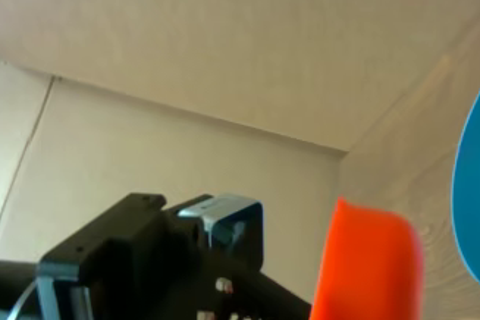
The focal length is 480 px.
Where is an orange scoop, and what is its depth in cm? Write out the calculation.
Pixel: (367, 298)
Edges: (316, 291), (419, 315)
Size in the image = sqrt((419 - 316)**2 + (315 - 291)**2) = 106 px
Real size ~ 2.7 cm
Distance from the camera = focal length * real size / size in the image = 480 * 2.7 / 106 = 12.2 cm
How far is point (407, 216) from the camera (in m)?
0.68
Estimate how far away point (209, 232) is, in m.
0.21
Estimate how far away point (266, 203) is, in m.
0.96
